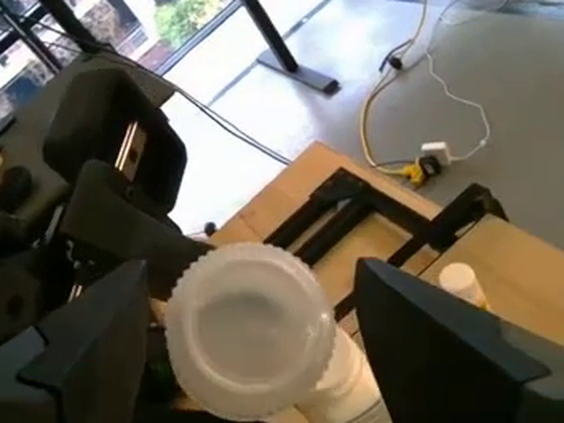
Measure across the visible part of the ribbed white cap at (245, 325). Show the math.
Actual size: about 3.2 cm
Edge pixels: (214, 251), (281, 410)
Size in pixels = sqrt((281 - 214)^2 + (410 - 251)^2) = 173 px
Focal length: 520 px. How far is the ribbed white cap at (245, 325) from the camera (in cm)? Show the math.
Depth = focal length * actual size / size in pixels = 520 * 3.2 / 173 = 9.6 cm
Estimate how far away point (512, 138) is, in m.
1.618
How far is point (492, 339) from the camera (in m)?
0.070
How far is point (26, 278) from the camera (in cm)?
15.4
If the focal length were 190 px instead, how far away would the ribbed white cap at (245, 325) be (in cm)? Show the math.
Depth = focal length * actual size / size in pixels = 190 * 3.2 / 173 = 3.5 cm
